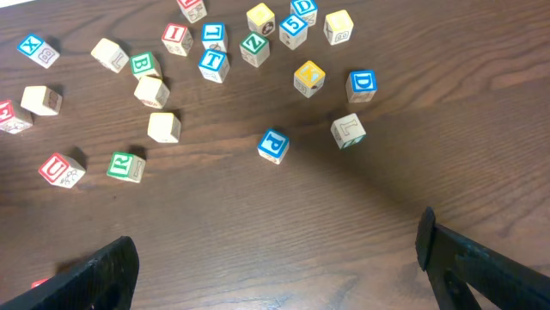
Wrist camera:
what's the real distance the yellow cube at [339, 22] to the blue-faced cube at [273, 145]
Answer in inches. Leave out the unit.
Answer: 7.9
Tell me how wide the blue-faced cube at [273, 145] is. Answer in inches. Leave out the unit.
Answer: 1.3
